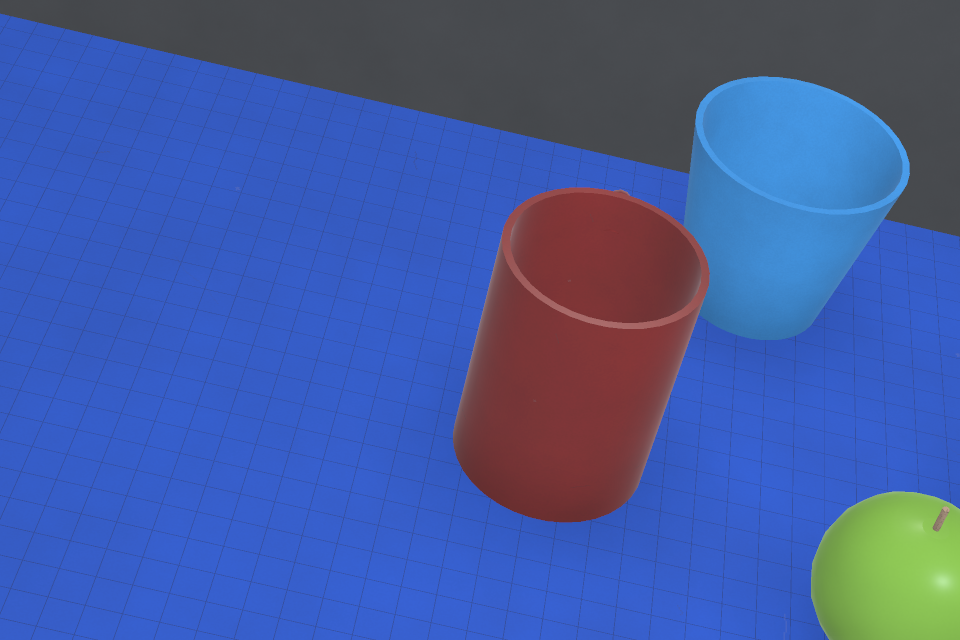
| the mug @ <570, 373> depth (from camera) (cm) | 66.6 |
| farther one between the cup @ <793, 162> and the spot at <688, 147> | spot at <688, 147> |
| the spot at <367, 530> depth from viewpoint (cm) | 69.7 |
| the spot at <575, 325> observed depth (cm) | 65.2 |
